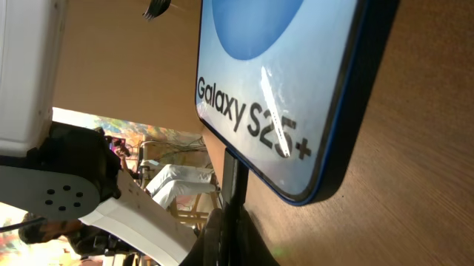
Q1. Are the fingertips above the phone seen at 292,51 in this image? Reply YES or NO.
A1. NO

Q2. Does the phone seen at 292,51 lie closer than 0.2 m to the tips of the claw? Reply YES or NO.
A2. YES

